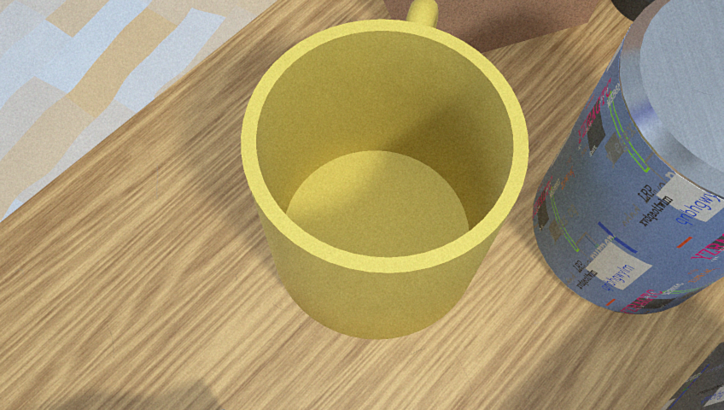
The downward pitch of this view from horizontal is 66°.
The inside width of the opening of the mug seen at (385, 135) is 0.077m.
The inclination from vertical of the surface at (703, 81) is 90°.
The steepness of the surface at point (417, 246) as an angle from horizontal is 0°.
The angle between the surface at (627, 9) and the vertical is 0°.
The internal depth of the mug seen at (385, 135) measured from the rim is 0.080m.
